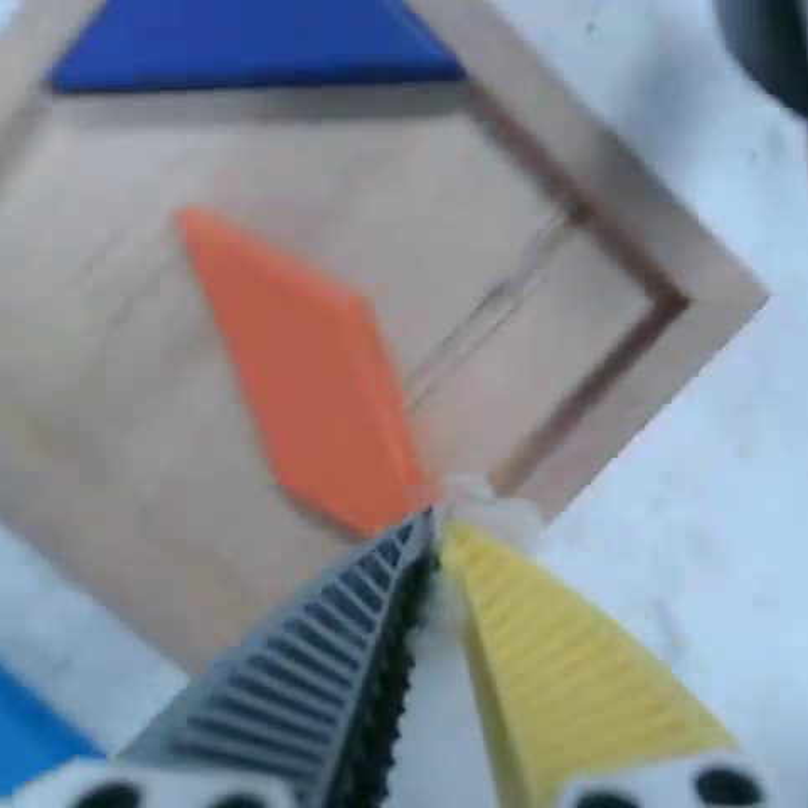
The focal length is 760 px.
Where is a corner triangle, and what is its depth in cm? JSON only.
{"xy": [248, 44], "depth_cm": 12.4}
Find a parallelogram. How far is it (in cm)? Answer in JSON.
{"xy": [297, 381], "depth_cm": 12.8}
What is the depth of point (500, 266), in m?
0.136
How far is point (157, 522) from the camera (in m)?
0.144
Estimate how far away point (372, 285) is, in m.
0.137
